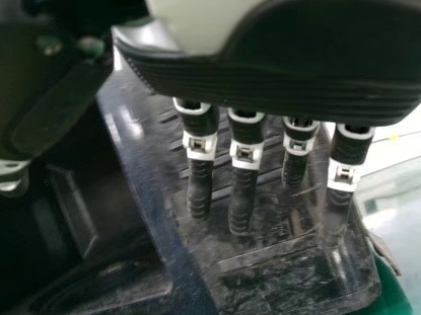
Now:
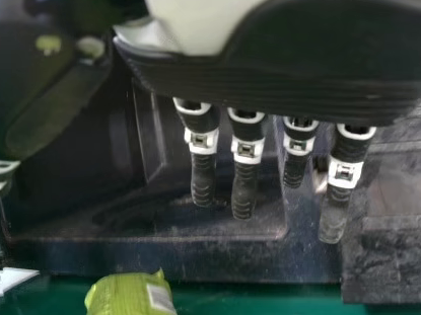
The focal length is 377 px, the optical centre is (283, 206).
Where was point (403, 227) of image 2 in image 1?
[255, 261]
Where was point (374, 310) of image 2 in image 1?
out of view
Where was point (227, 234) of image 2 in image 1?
[128, 299]
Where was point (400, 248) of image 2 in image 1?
[260, 281]
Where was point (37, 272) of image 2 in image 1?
out of view
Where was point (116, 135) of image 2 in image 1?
[43, 222]
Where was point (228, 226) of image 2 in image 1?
[132, 290]
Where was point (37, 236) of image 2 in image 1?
out of view
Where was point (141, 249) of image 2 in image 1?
out of view
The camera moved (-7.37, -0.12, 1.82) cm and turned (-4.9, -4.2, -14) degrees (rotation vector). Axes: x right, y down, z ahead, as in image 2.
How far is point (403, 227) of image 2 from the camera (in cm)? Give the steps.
In image 1: (255, 261)
Lens distortion: small
Corrected for the turn = (255, 261) rotated by (4.9, 4.2, 14) degrees = (274, 224)
Disparity in x = 274 - 403 = -129 px
Pixels from centre = 274 - 283 = -9 px
Depth = (focal length * move right - pixels from centre * move ahead) / disparity = (377 * (-7.37) - (-9) * 1.82) / (-129) = (-2778.49 - (-16.38)) / (-129) = -2762.11 / (-129) = 21.4 cm
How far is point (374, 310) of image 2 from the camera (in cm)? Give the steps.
In image 1: out of view, so can't triangulate
Depth by eye ≈ 24.2 cm
